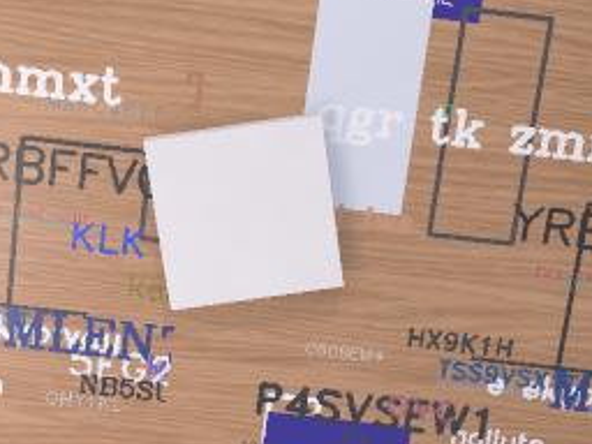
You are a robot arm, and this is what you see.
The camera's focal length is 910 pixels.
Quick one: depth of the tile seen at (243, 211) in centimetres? 38.8 centimetres
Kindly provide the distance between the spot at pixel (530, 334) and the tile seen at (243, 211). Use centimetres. 14.1 centimetres
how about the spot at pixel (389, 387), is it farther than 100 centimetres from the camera No
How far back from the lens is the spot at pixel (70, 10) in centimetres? 36.7 centimetres
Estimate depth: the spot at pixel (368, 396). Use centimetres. 42.5 centimetres
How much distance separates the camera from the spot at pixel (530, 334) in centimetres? 42.2 centimetres
